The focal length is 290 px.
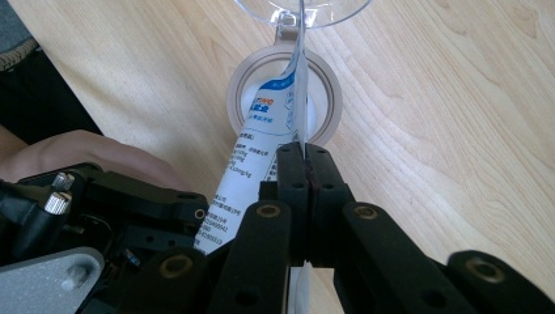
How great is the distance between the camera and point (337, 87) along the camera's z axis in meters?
0.194

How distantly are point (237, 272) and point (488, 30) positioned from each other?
14.46 inches

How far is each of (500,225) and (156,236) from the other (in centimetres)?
34.1

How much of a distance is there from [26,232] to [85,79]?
22.8 centimetres

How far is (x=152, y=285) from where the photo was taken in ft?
0.166

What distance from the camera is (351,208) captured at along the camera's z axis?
0.248ft

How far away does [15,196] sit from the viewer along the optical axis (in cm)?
10.2

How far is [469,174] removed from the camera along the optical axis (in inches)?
11.67

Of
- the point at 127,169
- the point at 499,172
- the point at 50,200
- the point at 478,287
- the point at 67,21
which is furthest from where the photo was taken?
the point at 499,172

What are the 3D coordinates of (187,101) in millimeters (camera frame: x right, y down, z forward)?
(-88, -54, 279)

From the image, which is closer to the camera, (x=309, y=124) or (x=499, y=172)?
(x=309, y=124)

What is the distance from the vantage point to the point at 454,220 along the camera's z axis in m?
0.296

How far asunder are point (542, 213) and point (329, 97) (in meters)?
0.288

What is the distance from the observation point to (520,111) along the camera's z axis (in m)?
0.299

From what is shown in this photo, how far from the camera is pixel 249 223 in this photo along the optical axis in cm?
6.9

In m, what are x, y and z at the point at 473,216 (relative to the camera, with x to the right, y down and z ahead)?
(0.206, 0.063, 0.297)

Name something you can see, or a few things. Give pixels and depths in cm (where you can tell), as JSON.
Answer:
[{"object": "clear cup", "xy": [308, 13]}, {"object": "desk", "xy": [445, 118], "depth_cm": 29.4}]

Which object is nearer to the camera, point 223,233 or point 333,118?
point 223,233
